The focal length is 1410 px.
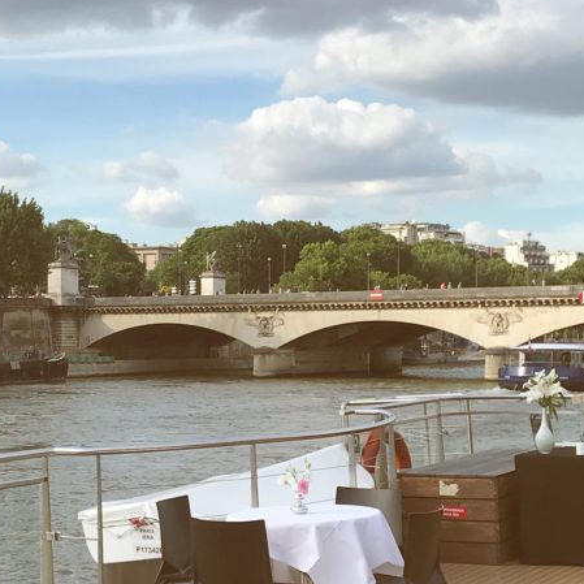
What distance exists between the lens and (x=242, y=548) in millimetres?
5819

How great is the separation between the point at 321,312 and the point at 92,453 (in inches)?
2278

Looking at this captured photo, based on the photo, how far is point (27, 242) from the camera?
79.3 meters

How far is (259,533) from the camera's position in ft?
19.0

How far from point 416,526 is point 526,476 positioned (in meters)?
3.64

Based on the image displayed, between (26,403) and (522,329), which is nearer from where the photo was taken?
(26,403)

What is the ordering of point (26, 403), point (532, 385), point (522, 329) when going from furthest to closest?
point (522, 329)
point (26, 403)
point (532, 385)

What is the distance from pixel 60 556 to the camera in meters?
18.2

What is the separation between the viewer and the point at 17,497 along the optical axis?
25.7m

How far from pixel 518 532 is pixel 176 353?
229 feet

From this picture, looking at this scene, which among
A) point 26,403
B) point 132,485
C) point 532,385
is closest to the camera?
point 532,385

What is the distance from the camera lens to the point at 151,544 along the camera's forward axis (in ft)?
39.7

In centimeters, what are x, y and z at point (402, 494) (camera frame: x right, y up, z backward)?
(77, -141, -981)

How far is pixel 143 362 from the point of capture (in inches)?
3005

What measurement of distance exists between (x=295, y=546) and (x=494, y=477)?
3.61 meters

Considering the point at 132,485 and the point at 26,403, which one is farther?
the point at 26,403

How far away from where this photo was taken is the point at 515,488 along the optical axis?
9885mm

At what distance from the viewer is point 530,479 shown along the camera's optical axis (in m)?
9.57

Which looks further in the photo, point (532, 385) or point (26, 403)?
point (26, 403)

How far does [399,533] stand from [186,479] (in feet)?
59.7

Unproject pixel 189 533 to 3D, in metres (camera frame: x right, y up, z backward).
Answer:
(-0.47, -1.11, -6.43)

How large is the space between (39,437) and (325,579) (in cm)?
3128

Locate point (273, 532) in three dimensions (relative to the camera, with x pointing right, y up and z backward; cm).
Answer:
(-8, -107, -623)
